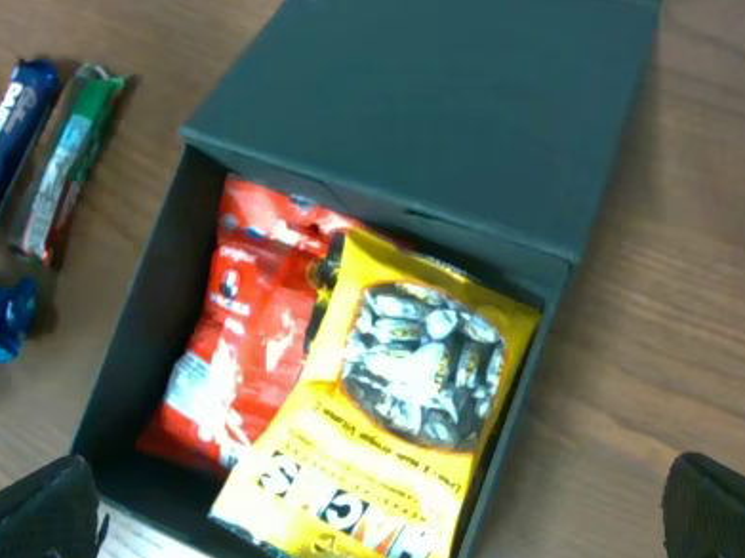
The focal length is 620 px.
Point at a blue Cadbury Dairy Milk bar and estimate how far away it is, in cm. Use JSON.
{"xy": [27, 101], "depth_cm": 40.8}
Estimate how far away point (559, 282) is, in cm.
27.6
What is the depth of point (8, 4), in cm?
44.2
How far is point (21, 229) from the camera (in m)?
0.394
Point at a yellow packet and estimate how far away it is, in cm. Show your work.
Position in the image: (345, 490)
Edges: (298, 381), (474, 467)
Size in the image = sqrt((474 - 298)^2 + (467 - 381)^2) = 196 px
Physical size ≈ 9.2 cm
Depth = focal length * physical size / size in the image = 620 * 9.2 / 196 = 29.1 cm
